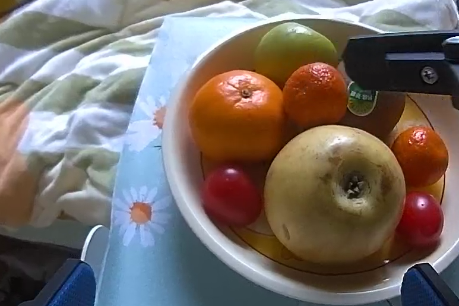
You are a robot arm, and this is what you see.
**Question:** Is the big yellow pear too wide relative to a 9.4 centimeters gripper opening? Yes or no?
**Answer:** No.

**Question:** On the screen, which way vertically is the big yellow pear from the green apple? Up or down?
**Answer:** Down.

